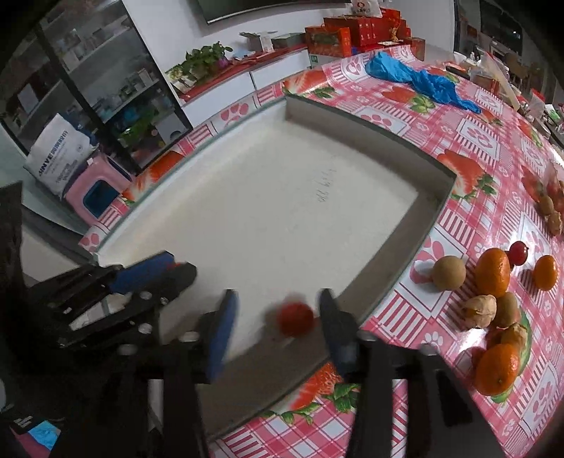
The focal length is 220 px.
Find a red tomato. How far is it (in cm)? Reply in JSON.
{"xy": [294, 317], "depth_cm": 13.4}
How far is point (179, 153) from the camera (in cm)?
21.6
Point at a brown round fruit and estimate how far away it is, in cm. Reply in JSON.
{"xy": [449, 271], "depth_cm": 11.0}
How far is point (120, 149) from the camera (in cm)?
101.2
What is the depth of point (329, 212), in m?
0.172
